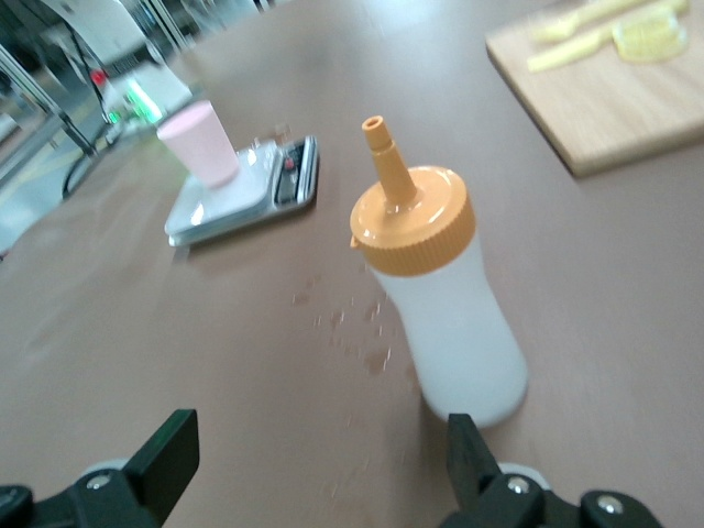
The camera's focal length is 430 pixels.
If you cut the photo in half but wanted to keep the pink cup, which half would you keep, left or right?
Answer: left
If the bottle near (411, 222) were picked up and set down right beside the pink cup, would it have moved mostly away from the camera or toward the camera?
Answer: away from the camera
Suppose a robot drags the pink cup a little to the right. Relative to the image, is that toward the centre or away from the centre?
Answer: toward the centre
If someone viewed this photo upside down, would the pink cup look lower than the bottle near (411, 222) to them?
Answer: yes
Sorting objects by depth in ascending order, with depth measured from the camera, which comes last, the pink cup or the bottle near (411, 222)?
Answer: the pink cup
